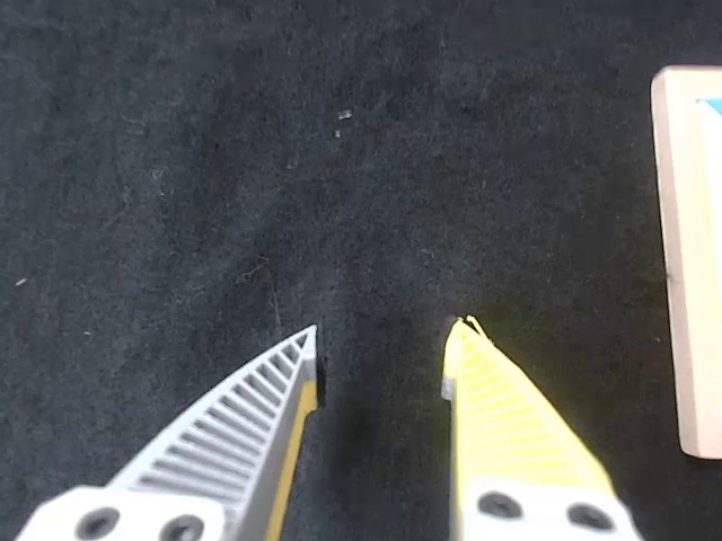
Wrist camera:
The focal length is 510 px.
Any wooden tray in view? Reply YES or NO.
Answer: YES
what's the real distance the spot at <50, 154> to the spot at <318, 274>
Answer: 9.0 cm
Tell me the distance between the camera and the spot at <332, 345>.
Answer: 15.1 cm
